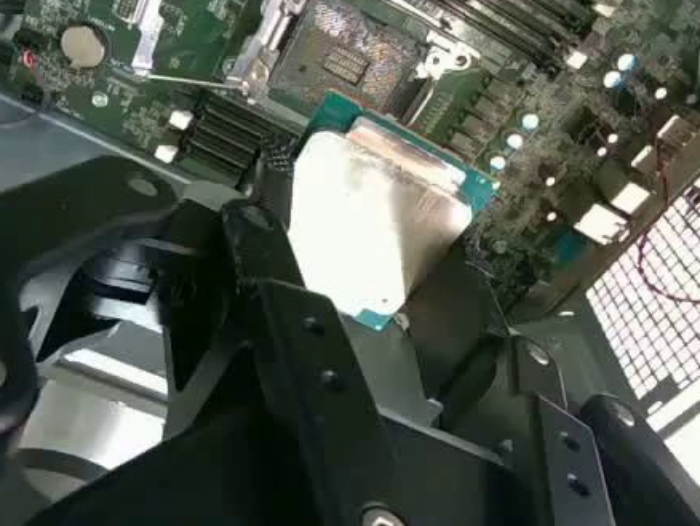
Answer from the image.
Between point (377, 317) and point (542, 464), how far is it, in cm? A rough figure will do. 7 cm
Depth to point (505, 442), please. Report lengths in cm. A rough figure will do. 10 cm
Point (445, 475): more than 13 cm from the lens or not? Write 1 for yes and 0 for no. 0
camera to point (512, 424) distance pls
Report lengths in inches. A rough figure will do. 4 in
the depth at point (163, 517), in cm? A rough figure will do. 6 cm
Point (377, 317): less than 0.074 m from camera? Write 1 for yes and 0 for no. 0
